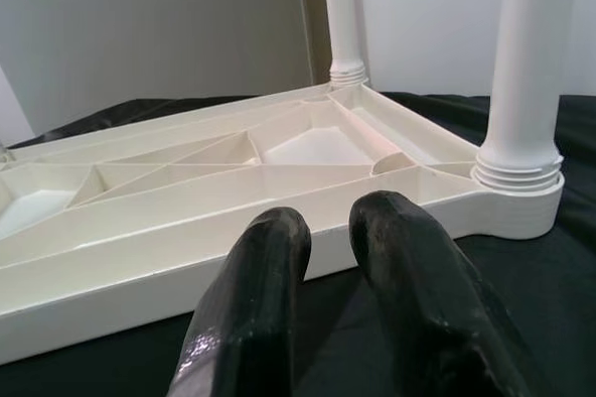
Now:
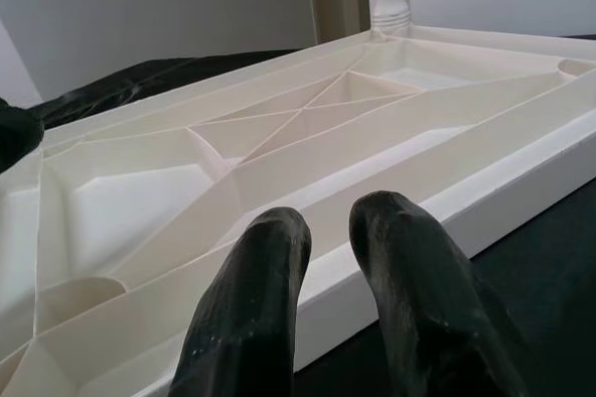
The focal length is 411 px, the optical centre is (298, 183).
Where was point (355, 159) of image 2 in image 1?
hidden
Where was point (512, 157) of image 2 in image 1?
hidden
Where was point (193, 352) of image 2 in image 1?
on the gripper
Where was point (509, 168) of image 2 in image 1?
hidden
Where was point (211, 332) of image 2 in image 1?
on the gripper
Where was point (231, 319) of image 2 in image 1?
on the gripper
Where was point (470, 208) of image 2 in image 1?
hidden
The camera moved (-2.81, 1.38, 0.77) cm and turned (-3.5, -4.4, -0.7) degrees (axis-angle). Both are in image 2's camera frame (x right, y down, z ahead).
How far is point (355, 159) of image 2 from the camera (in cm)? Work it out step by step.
Same point in image 1: hidden, so can't triangulate
Depth ≈ 23.2 cm
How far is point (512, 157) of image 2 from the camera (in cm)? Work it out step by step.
Same point in image 1: hidden, so can't triangulate
Depth ≈ 19.8 cm
